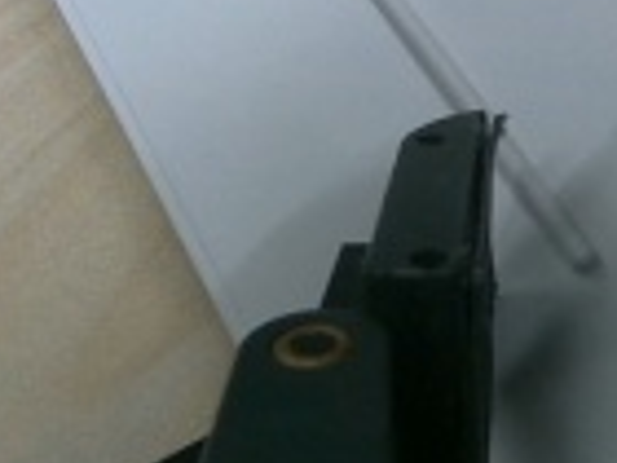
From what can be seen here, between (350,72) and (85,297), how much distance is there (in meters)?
0.05

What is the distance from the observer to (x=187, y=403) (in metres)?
0.13

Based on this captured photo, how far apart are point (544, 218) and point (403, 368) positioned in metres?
0.05

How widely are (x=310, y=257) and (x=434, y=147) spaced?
3.5cm

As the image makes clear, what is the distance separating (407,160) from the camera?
0.09 meters

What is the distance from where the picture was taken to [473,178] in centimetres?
8.5

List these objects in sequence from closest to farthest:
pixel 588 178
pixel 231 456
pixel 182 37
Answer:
1. pixel 231 456
2. pixel 588 178
3. pixel 182 37

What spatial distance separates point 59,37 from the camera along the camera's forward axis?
158mm

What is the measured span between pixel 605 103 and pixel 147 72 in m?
0.06

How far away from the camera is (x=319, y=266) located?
4.63 inches

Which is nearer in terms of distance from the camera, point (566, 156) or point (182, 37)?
point (566, 156)

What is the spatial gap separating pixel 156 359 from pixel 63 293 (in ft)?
0.06

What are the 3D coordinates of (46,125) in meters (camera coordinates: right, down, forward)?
(-0.037, -0.016, 0.151)

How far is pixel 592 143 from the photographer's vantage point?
117 mm

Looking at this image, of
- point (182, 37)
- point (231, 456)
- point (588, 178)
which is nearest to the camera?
point (231, 456)

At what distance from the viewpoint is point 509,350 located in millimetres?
110

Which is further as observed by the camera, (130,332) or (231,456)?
(130,332)

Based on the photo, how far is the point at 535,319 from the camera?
111 mm

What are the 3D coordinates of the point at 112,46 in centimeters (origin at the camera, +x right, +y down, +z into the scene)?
(-2.6, -2.6, 13.9)

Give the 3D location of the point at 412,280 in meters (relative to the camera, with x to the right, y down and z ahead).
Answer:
(0.008, 0.004, 0.073)

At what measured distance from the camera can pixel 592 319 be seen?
0.11m

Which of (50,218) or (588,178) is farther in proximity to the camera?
(50,218)
